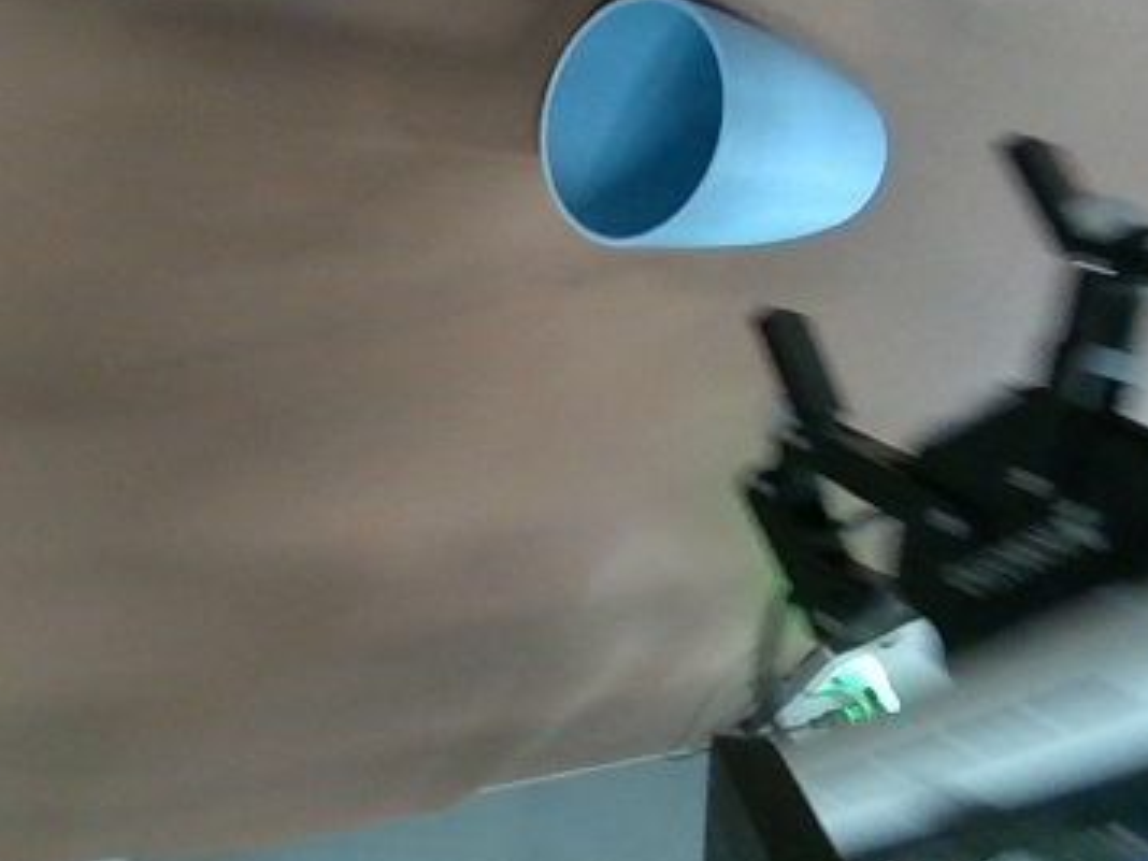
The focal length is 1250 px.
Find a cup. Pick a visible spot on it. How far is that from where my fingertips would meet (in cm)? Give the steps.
Where the fingertips would meet: pixel (341, 802), depth ≈ 16.4 cm
Cup: pixel (691, 130), depth ≈ 41.5 cm
Forward = object depth − fingertip depth = 41.5 − 16.4 = 25.1 cm
Right of the fingertips ≈ 10.1 cm
Down from the fingertips ≈ -12.8 cm
Total distance = √(forward² + right² + down²) = √(25.1² + 10.1² + (-12.8)²) = 29.9 cm
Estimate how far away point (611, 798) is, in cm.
102.5
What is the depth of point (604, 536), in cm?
71.0
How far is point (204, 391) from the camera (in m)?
0.487
